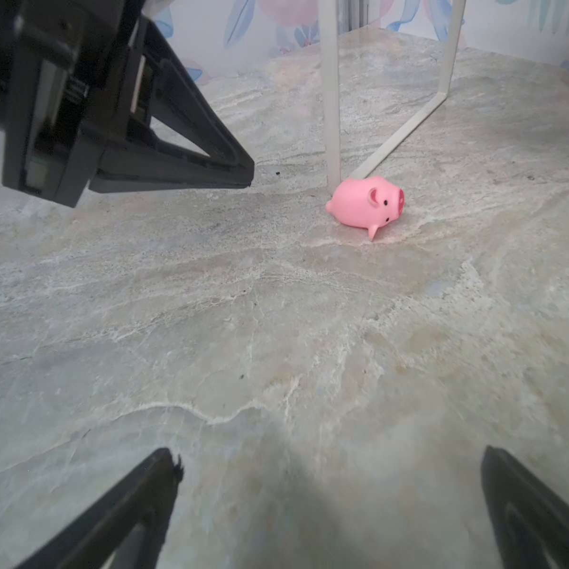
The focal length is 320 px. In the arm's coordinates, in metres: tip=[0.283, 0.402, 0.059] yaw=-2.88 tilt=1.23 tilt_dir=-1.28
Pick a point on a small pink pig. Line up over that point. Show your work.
Small pink pig: at (364, 204)
Spot straight below the gripper: (333, 500)
Offset right in the image: about 0.023 m
Offset up in the image: about 0.148 m
Image right, in the arm's axes = (cos(yaw), sin(yaw)) = (cos(-2.88), sin(-2.88)) = (-0.966, -0.259)
Image up, in the arm's axes = (-sin(yaw), cos(yaw)) = (0.259, -0.966)
Move = offset right * image right + offset up * image up = 0.023 * (-0.966, -0.259) + 0.148 * (0.259, -0.966) = (0.016, -0.149) m
Target = tip + move = (0.283, 0.402) + (0.016, -0.149) = (0.299, 0.253) m
Length of the move = sqrt(0.016^2 + (-0.149)^2) = 0.150 m
Already lined up (within 0.02 m)? 0.150 >= 0.02, so no
